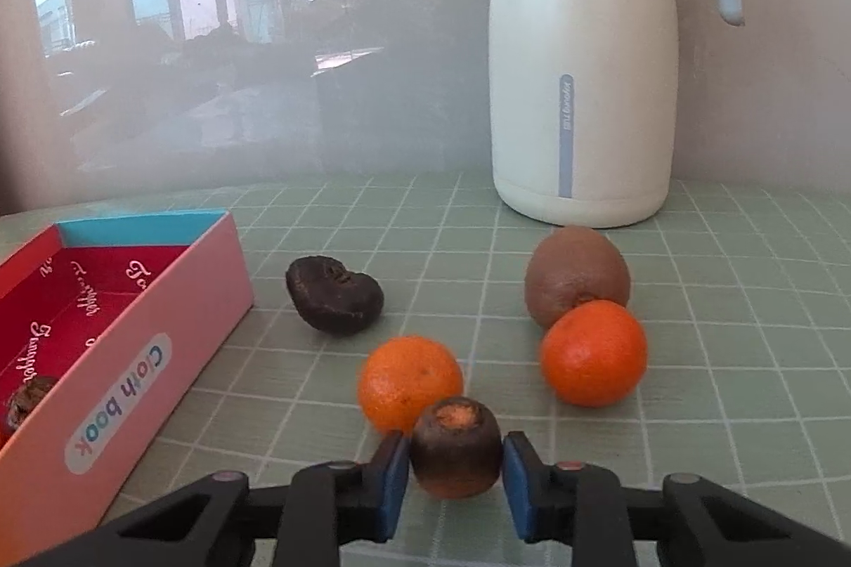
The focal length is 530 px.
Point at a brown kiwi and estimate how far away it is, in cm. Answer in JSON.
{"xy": [575, 265], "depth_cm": 21.6}
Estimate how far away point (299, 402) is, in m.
0.217
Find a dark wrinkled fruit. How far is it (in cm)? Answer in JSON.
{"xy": [341, 303], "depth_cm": 24.0}
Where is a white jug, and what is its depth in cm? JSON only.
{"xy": [582, 36], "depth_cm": 26.0}
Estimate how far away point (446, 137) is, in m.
0.431
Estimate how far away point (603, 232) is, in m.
0.323
